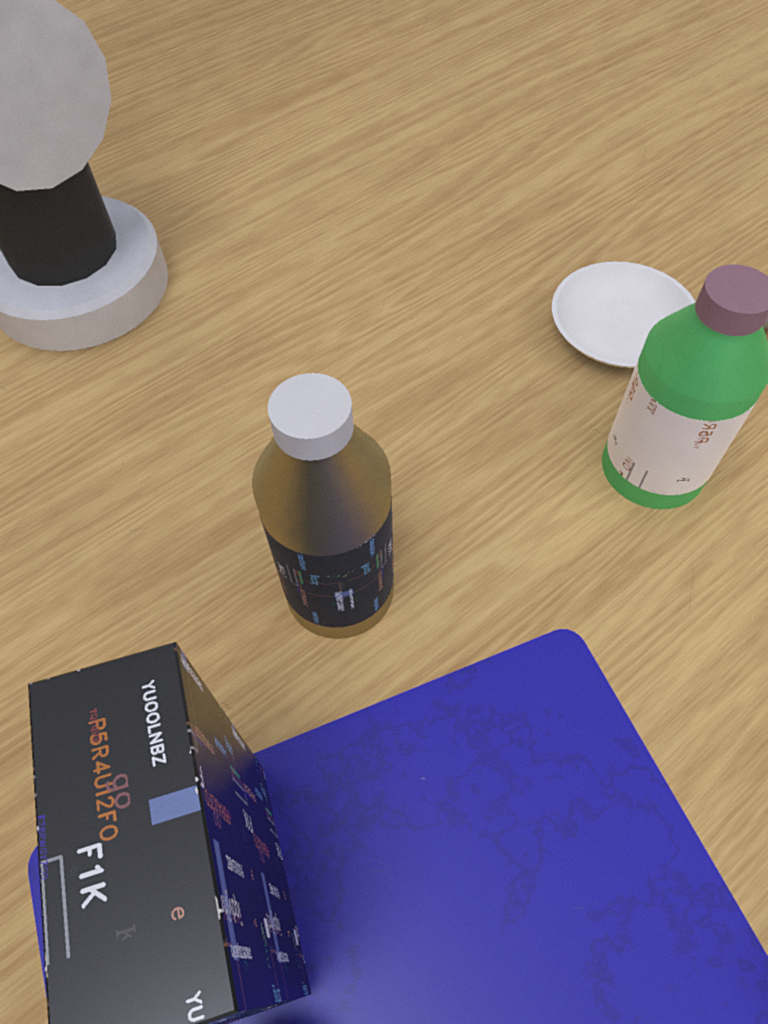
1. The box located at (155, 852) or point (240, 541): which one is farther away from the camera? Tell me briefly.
I think point (240, 541).
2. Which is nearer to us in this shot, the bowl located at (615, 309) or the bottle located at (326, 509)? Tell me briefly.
The closer one is the bottle.
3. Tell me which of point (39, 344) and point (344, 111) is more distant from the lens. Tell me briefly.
Point (344, 111), it's more distant.
